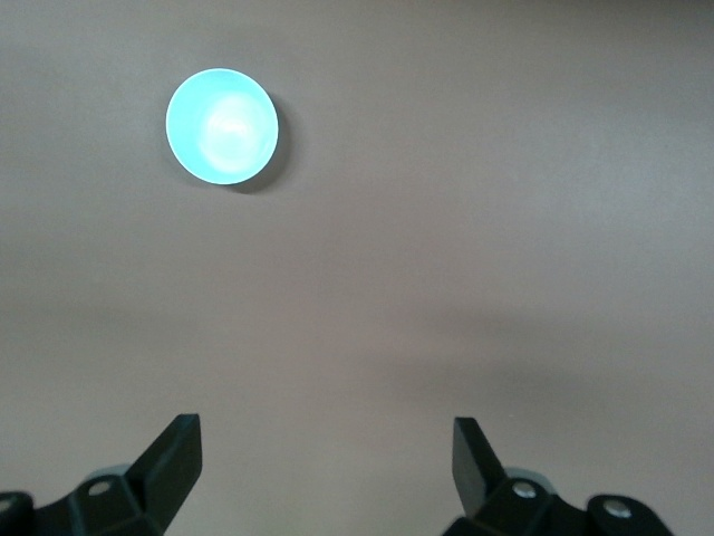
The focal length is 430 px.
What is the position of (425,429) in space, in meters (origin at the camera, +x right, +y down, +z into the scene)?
(0.088, 0.212, 0.574)

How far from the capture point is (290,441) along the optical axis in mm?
573

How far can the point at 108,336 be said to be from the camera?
0.543 meters

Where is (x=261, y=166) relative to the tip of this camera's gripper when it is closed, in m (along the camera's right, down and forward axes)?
(-0.098, -0.173, 0.312)

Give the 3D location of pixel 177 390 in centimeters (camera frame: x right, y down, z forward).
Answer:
(-23.6, 15.6, 55.7)

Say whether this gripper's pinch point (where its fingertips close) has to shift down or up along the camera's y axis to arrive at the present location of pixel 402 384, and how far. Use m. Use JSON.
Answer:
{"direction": "down", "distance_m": 0.090}

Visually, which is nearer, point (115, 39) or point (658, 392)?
point (115, 39)

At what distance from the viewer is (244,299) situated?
21.18 inches

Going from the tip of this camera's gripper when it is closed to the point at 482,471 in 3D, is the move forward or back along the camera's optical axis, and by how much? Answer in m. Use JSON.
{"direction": "back", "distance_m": 0.049}

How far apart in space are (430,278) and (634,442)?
0.368 meters

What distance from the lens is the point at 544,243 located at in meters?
0.533

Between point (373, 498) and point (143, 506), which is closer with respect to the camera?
point (143, 506)

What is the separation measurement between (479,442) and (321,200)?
16.60 inches

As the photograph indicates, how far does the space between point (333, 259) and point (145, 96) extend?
28.7 cm

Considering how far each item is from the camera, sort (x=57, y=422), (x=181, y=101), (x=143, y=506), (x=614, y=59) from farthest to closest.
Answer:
(x=57, y=422)
(x=614, y=59)
(x=181, y=101)
(x=143, y=506)

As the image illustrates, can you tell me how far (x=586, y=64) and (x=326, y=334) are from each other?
44.6cm

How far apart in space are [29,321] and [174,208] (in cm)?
23.8

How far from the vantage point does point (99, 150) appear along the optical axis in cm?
50.3

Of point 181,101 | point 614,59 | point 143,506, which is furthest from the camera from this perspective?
point 614,59

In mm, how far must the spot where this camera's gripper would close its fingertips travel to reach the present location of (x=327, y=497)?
495

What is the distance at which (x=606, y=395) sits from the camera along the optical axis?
0.571 metres

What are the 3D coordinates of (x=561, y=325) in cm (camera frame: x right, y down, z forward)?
(25.9, 7.2, 55.2)

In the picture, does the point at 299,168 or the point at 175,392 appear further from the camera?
the point at 175,392

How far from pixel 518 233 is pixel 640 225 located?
0.508 feet

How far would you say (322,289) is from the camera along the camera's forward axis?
0.538 meters

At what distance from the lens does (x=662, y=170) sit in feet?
1.708

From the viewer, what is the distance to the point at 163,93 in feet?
1.620
